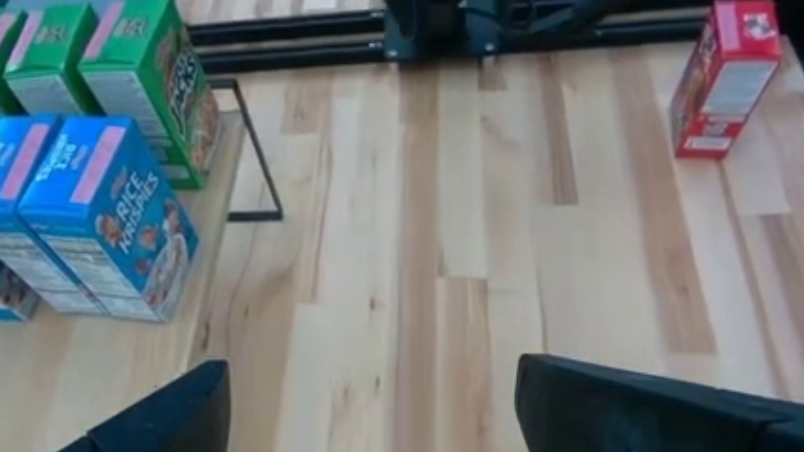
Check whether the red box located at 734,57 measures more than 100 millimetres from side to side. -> no
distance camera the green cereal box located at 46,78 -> 384 millimetres
